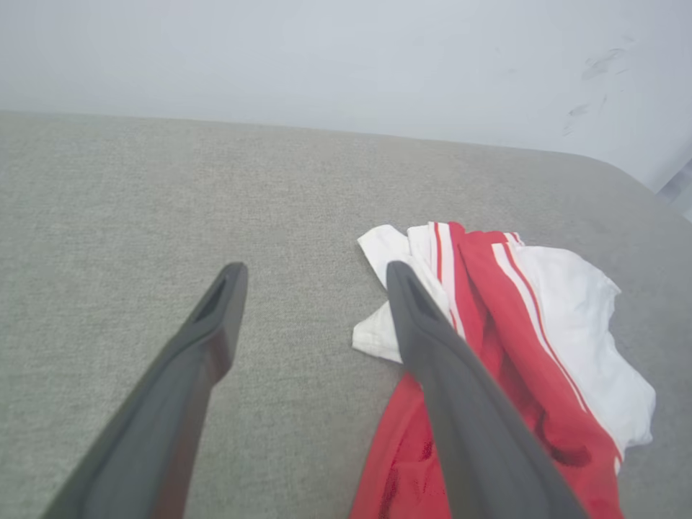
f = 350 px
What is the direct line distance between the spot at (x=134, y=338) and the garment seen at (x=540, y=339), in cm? around 24.5 cm
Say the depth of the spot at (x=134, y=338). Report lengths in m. around 0.195 m
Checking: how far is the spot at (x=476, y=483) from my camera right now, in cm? around 5.4 cm
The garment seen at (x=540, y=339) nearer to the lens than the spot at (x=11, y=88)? yes
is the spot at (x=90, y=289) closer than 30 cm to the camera yes
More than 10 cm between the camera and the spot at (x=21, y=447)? yes
